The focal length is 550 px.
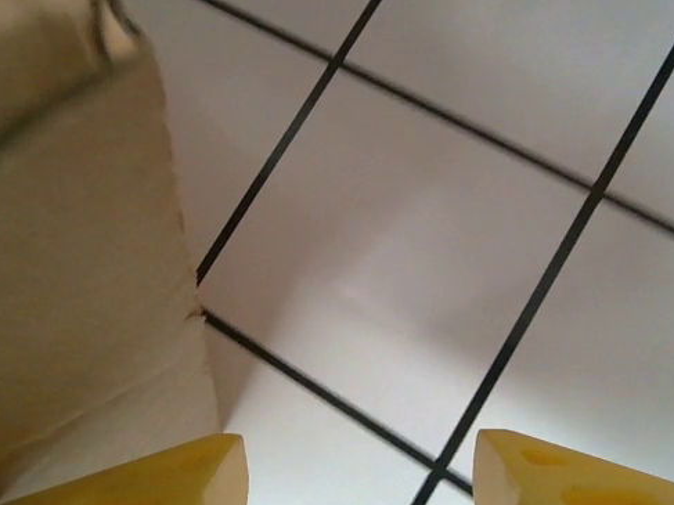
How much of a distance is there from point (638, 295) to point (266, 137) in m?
0.133

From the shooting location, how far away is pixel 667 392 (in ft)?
0.516

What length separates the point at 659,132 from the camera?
0.173m

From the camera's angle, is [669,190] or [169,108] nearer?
[669,190]

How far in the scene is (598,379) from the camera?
0.161m

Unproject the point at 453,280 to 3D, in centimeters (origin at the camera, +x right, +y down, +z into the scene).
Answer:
(3.7, 0.9, 17.4)

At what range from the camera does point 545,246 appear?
17.2 cm

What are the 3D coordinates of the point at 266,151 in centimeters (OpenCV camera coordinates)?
(-2.5, -3.6, 19.4)

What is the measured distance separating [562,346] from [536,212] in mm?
43

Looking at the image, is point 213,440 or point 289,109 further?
point 289,109

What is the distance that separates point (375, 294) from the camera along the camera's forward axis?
0.177 m

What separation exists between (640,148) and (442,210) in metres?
0.066

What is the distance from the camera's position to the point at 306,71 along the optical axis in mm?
198

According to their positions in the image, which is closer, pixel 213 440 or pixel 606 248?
pixel 213 440

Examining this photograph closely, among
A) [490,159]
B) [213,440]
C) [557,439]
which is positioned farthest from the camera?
[490,159]

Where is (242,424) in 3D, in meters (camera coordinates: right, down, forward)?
(-0.030, 0.055, 0.176)

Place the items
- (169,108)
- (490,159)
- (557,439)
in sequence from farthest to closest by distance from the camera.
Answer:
(169,108), (490,159), (557,439)

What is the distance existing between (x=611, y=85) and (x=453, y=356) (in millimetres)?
104

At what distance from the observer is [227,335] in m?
0.183

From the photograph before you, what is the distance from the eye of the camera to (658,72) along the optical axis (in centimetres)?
17.7

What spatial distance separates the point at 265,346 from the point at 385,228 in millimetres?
55

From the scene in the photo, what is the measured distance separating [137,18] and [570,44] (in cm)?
16.1

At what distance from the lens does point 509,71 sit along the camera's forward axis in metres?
0.185
